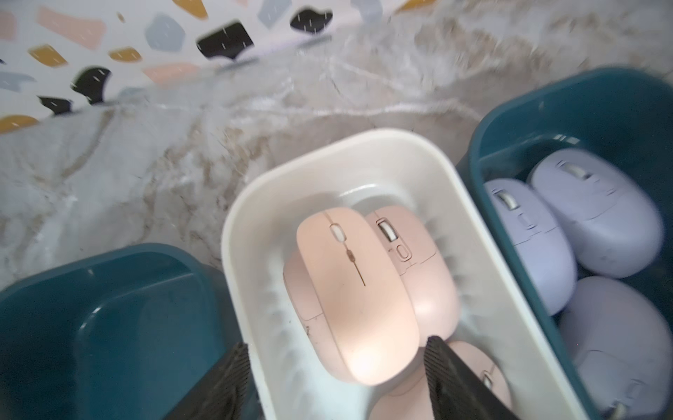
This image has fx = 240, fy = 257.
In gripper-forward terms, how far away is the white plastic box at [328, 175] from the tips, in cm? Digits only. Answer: 10.3
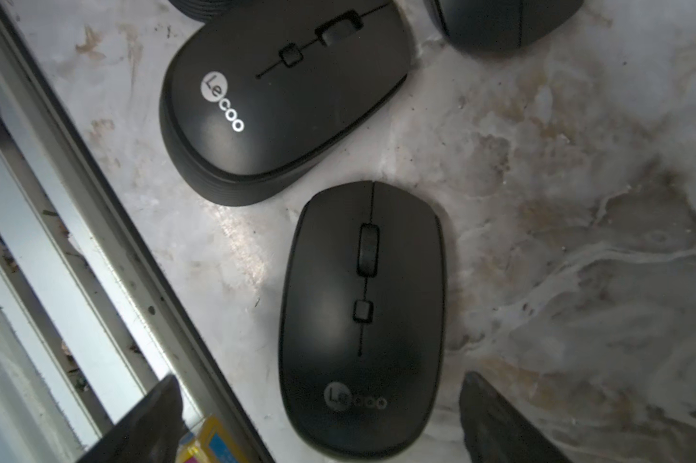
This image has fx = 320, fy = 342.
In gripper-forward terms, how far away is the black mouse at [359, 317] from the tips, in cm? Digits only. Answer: 1.9
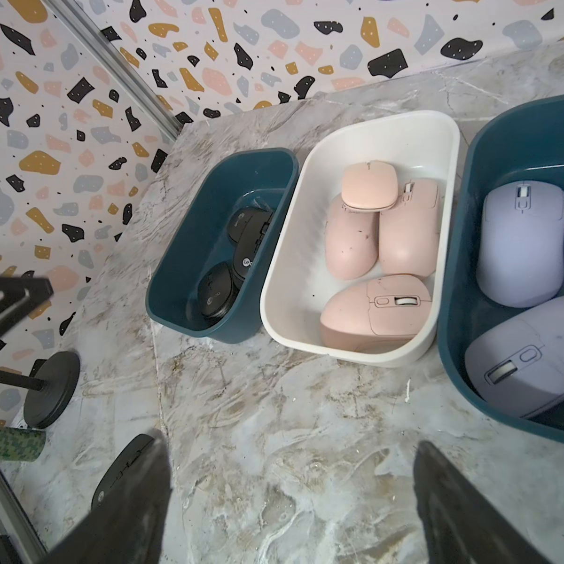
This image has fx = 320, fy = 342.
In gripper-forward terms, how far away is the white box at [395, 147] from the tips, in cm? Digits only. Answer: 31.5
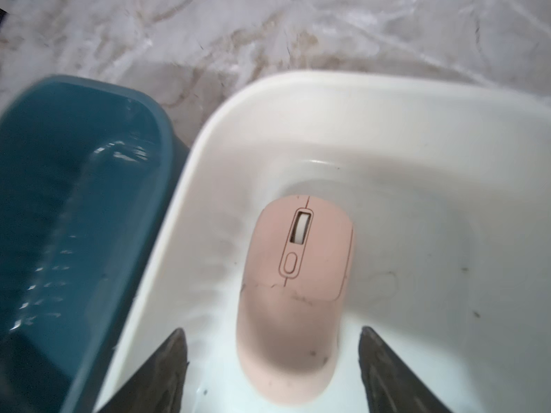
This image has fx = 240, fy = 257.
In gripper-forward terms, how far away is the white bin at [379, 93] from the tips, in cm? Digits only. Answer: 4.8
